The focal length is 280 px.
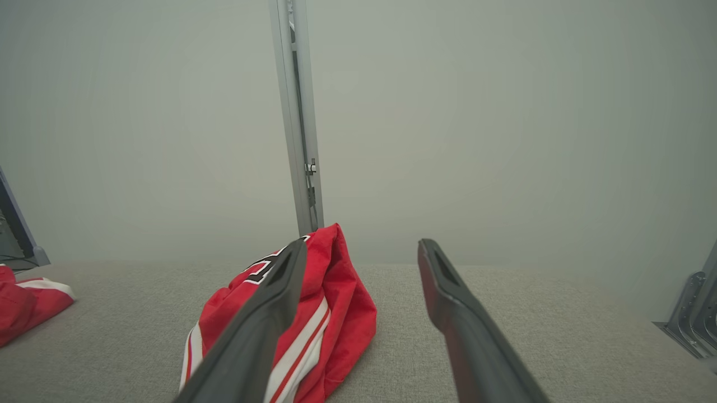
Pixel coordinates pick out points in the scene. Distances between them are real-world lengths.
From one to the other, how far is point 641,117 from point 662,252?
12.98 inches

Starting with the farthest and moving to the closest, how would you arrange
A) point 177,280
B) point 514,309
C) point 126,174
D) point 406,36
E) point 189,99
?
point 126,174 > point 189,99 > point 406,36 > point 177,280 > point 514,309

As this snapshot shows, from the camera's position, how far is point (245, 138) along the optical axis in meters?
0.67

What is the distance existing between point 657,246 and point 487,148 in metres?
0.47

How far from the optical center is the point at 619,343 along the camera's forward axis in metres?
0.28

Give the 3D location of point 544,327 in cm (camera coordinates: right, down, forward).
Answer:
(20.6, 11.7, 30.3)

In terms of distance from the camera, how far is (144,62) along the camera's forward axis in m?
0.63

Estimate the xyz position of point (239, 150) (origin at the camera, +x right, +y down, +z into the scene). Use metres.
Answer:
(-0.293, -0.178, 0.678)

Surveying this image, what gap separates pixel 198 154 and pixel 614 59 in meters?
0.93

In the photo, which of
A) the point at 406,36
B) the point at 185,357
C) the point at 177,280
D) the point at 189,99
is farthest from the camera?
the point at 189,99

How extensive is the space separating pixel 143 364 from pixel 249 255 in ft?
1.75

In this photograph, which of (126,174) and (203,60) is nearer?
(203,60)

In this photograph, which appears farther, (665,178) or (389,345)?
(665,178)

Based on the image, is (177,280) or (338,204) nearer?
(177,280)

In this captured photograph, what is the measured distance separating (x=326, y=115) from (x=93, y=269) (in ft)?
1.78

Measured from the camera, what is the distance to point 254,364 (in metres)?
0.06

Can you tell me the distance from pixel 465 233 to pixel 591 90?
0.38m

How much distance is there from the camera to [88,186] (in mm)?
776

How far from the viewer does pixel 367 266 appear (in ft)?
1.52

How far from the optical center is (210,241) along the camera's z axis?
785 millimetres

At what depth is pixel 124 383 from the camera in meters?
0.24

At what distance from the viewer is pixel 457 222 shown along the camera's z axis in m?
0.68

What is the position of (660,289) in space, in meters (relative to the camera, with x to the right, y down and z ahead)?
(0.748, 0.166, 0.649)
